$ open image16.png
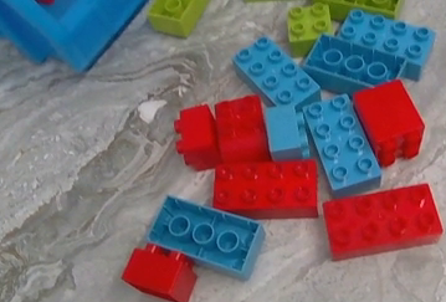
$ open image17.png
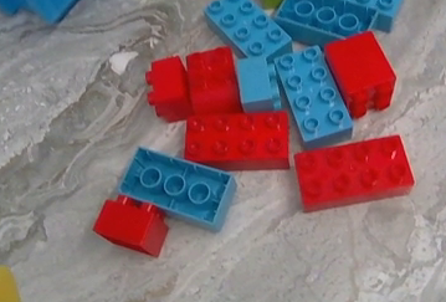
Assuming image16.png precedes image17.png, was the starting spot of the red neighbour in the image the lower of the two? yes
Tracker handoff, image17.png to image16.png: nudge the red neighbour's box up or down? down
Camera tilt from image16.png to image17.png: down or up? down
